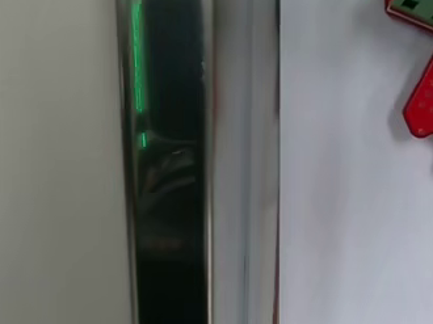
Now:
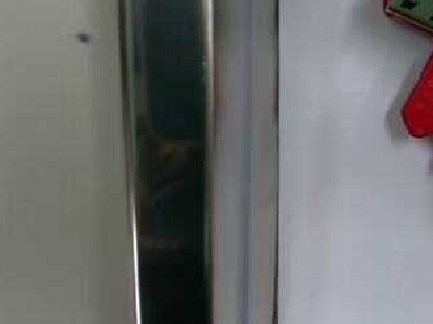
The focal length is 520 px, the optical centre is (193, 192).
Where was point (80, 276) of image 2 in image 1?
out of view
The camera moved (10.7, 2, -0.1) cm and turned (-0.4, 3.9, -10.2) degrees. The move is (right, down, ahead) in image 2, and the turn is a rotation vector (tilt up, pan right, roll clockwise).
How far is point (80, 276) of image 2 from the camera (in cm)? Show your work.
Match in image 1: out of view, so can't triangulate
Depth ≈ 10.6 cm
